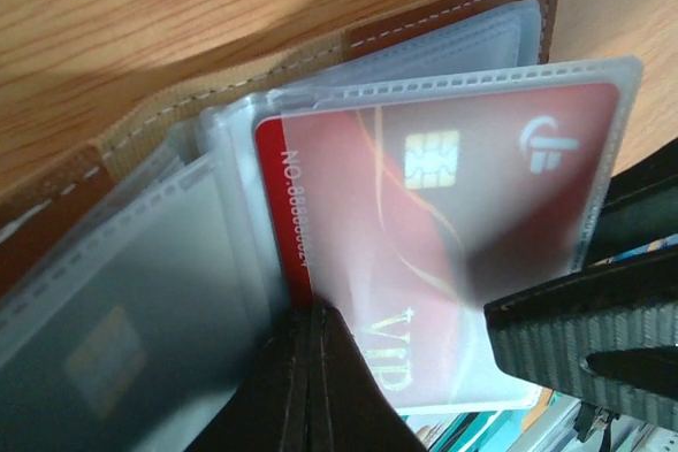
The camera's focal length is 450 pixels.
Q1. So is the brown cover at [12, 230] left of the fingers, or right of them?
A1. left

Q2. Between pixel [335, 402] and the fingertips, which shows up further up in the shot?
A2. the fingertips

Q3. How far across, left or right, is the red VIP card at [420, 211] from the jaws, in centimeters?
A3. 1.9 right

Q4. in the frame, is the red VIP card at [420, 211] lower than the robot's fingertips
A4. no

